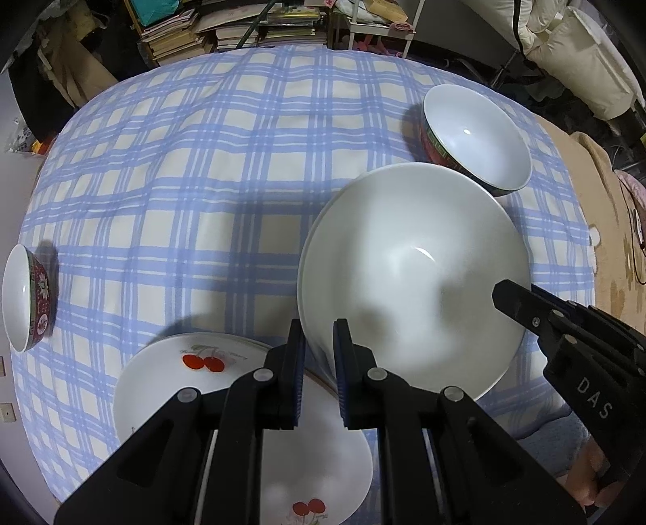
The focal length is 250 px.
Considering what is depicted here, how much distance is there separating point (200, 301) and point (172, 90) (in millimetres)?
259

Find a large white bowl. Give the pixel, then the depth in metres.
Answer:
(411, 275), 0.164 metres

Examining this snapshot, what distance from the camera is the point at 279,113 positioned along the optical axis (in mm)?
201

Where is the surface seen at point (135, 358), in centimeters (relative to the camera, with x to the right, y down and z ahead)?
(-12.2, 6.3, 12.2)

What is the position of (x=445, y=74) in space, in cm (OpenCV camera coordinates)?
(17.8, -26.7, 24.3)

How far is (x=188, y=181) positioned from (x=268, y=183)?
6.7 centimetres

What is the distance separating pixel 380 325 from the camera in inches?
6.17

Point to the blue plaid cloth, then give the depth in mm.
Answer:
(201, 181), 174 mm

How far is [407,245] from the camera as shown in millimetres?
163

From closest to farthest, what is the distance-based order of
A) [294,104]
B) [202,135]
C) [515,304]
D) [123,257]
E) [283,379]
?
[283,379] → [515,304] → [123,257] → [202,135] → [294,104]

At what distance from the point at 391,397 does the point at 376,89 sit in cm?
26.9

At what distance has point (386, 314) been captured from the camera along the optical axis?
15.9 centimetres

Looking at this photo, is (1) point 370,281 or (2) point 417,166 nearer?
(2) point 417,166

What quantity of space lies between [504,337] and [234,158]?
0.234m

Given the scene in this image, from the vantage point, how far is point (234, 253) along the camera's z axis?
0.555 ft

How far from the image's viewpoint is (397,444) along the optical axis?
4.8 centimetres

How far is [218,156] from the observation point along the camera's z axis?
0.181 meters

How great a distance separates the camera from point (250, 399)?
0.212ft

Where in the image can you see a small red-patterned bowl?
(28, 299)

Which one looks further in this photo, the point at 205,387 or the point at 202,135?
the point at 202,135
